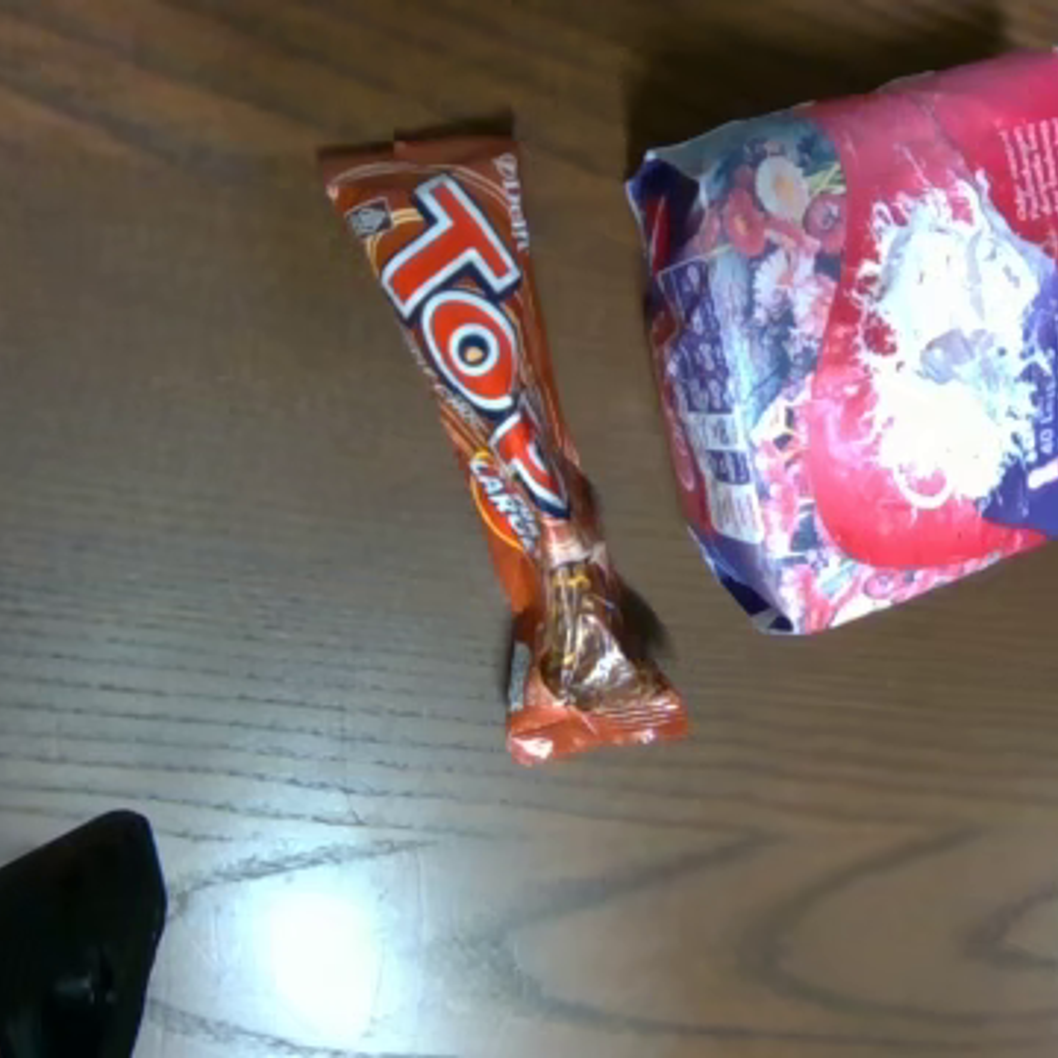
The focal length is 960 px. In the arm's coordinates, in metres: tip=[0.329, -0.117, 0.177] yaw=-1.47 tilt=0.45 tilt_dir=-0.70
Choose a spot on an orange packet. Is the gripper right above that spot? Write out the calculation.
Orange packet: at (424, 195)
Going straight down, the gripper lands at: (396, 553)
Error right in the image ≈ 0.005 m
Error up in the image ≈ 0.094 m
Image right, in the arm's axes = (cos(yaw), sin(yaw)) = (cos(-1.47), sin(-1.47)) = (0.101, -0.995)
Image up, in the arm's axes = (-sin(yaw), cos(yaw)) = (0.995, 0.101)
Move = error right · image right + error up · image up = 0.005 · (0.101, -0.995) + 0.094 · (0.995, 0.101) = (0.094, 0.005) m
Goal = tip + move = (0.329, -0.117) + (0.094, 0.005) = (0.423, -0.112) m
Length of the move = √(0.094² + 0.005²) = 0.094 m
Lined up (within 0.02 m)? 0.094 ≥ 0.02, so no
